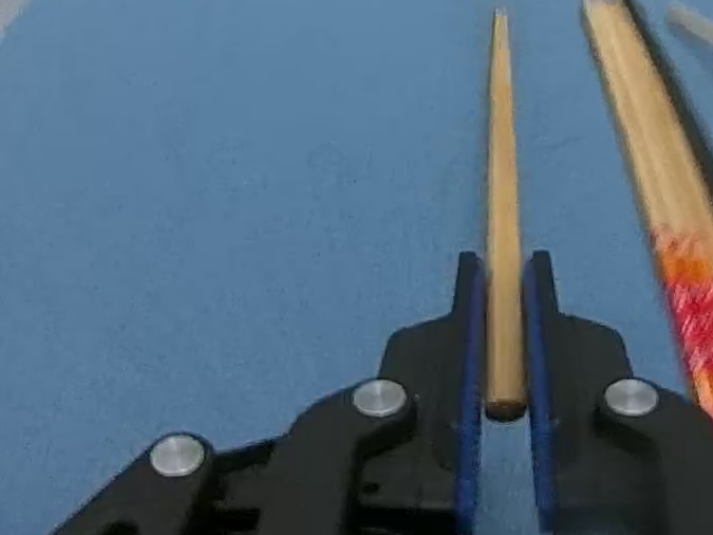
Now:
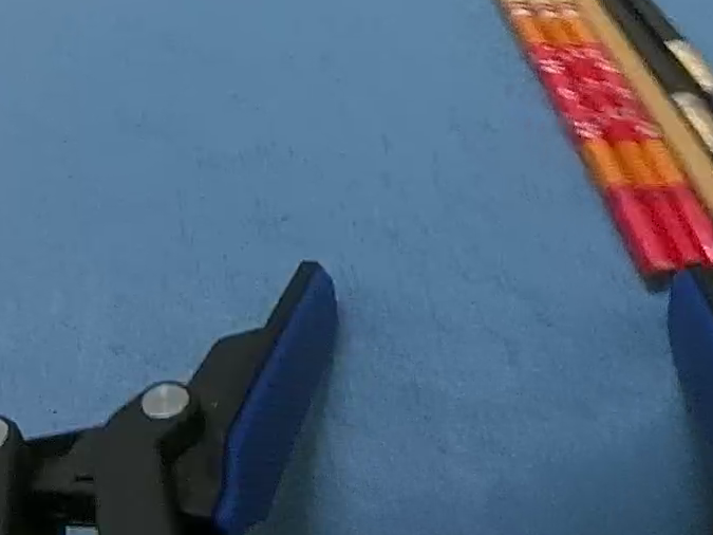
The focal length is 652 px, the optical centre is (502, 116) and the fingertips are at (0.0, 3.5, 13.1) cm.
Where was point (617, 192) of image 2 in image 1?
[708, 416]
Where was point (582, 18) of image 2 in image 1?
[708, 255]
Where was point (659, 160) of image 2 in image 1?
out of view
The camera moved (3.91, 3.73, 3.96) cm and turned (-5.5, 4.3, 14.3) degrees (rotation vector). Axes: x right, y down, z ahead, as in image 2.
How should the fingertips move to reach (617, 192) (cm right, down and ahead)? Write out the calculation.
In image 1: (708, 416)
Lens distortion: too large to triangulate
Depth by eye ≈ 13.8 cm
Right of the camera = (x − centre x) × depth / focal length = (617 − 502) × 13.8 / 652 = 2.4 cm
Down from the camera = (y − centre y) × depth / focal length = (192 − 116) × 13.8 / 652 = 1.6 cm
Offset = (right, down, depth) − fingertips = (2.4, 1.6, 13.8) − (0.0, 3.5, 13.1) = (2.4, -1.9, 0.7) cm
Is that point where the fingertips would close? maybe
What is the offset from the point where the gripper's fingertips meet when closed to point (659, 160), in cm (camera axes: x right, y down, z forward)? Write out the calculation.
In image 1: out of view, so can't triangulate
Depth by eye ≈ 14.3 cm
Right of the camera = (x − centre x) × depth / focal length = (659 − 502) × 14.3 / 652 = 3.4 cm
Down from the camera = (y − centre y) × depth / focal length = (160 − 116) × 14.3 / 652 = 1.0 cm
Offset = (right, down, depth) − fingertips = (3.4, 1.0, 14.3) − (0.0, 3.5, 13.1) = (3.4, -2.5, 1.2) cm
Is that point where the fingertips would close? no
